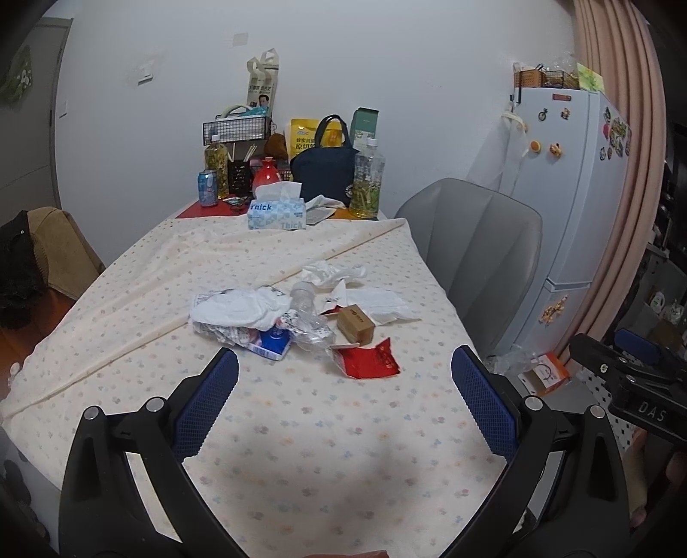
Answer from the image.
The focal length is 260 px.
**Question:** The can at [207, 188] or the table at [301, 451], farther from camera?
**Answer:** The can

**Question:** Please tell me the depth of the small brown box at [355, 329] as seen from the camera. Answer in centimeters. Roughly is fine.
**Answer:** Approx. 31 centimeters

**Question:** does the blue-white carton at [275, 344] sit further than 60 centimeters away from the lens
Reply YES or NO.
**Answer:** NO

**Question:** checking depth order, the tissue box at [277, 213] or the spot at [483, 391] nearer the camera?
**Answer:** The spot at [483, 391]

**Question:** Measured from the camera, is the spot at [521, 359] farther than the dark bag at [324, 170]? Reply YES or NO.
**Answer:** YES

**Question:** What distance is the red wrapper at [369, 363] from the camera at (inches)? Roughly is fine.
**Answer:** Approx. 12 inches

